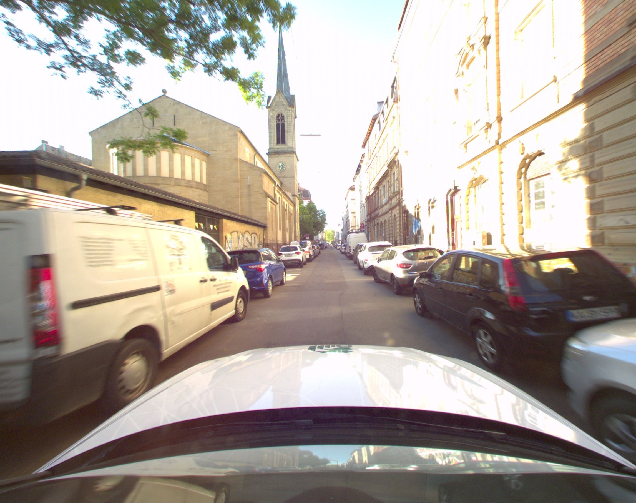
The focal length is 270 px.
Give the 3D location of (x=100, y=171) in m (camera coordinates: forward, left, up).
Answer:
(8.25, 6.51, 2.37)

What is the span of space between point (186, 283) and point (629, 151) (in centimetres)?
814

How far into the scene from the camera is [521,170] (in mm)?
7964

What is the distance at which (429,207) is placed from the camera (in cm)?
1559

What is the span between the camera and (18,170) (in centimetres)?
627

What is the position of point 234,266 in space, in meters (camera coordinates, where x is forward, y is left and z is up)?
(5.26, 1.60, -0.28)

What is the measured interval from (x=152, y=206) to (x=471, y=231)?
1204cm

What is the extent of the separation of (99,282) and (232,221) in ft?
54.3

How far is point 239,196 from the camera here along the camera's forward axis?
1053 inches

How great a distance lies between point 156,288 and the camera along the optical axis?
3125mm

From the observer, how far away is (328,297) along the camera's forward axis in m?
7.70

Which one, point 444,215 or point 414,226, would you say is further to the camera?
point 414,226

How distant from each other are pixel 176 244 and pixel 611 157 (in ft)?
27.0

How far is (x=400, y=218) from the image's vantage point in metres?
21.3

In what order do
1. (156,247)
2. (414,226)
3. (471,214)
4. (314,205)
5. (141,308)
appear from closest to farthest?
(141,308)
(156,247)
(471,214)
(414,226)
(314,205)

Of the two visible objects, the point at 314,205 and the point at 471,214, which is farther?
the point at 314,205

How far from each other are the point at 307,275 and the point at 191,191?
17.1 metres

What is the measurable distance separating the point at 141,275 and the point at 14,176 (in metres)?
6.18

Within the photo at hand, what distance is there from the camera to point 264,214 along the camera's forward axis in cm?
2687

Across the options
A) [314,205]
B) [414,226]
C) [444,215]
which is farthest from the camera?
[314,205]

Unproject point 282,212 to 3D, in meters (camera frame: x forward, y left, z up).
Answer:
(37.60, 4.92, 5.44)

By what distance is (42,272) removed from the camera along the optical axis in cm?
215

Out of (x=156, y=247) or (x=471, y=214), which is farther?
(x=471, y=214)
